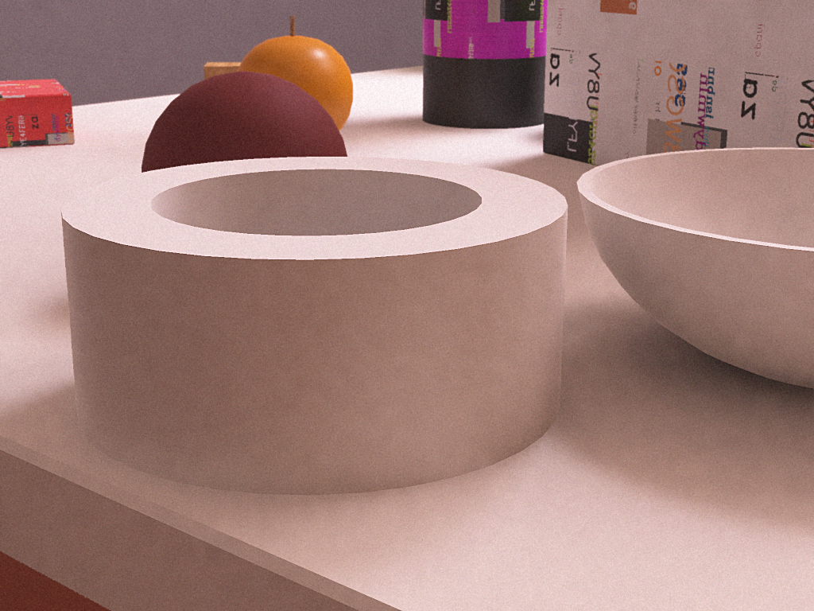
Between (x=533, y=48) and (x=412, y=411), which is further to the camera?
(x=533, y=48)

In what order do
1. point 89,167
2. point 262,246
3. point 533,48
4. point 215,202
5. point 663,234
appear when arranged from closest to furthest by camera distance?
point 262,246 < point 663,234 < point 215,202 < point 89,167 < point 533,48

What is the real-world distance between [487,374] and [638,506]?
0.040 meters

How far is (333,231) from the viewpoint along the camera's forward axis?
0.329 m

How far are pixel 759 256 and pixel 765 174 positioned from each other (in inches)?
5.03

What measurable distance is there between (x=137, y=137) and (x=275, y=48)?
11.0 cm

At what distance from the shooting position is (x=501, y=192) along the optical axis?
29.5cm

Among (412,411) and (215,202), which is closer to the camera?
(412,411)

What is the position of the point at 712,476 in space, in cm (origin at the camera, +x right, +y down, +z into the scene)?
(6.3, 3.5, 25.6)

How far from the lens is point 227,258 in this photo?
9.24 inches

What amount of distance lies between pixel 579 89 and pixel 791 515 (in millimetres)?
396

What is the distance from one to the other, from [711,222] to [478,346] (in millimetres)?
153

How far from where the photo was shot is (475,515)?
238 millimetres

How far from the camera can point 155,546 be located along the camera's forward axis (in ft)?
0.797

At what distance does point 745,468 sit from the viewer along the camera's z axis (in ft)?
0.851

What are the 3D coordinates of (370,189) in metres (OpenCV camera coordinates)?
(-0.009, -0.030, 0.324)

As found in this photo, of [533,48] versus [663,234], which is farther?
[533,48]

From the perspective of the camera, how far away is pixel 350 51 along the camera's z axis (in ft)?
14.569

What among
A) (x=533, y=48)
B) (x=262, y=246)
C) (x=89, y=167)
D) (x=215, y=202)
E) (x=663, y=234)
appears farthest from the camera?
(x=533, y=48)

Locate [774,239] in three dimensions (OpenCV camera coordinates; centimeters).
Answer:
(11.2, -2.0, 37.9)

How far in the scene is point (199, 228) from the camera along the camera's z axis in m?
0.258

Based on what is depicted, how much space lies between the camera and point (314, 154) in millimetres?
373

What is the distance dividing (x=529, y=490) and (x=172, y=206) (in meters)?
0.114
